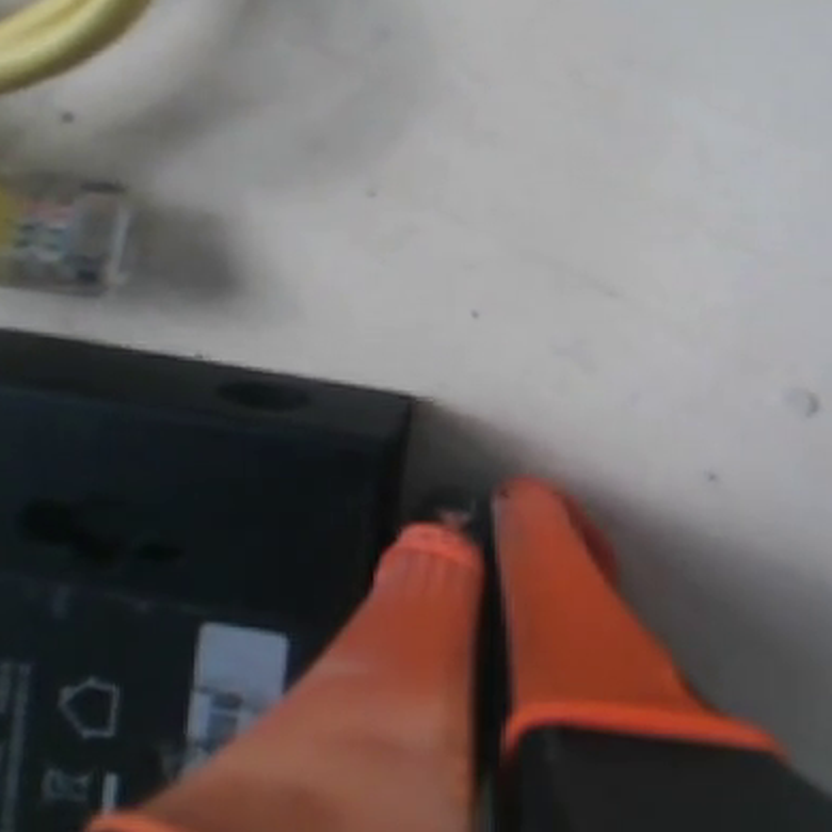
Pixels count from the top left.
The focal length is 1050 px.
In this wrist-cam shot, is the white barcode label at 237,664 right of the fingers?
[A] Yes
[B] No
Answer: B
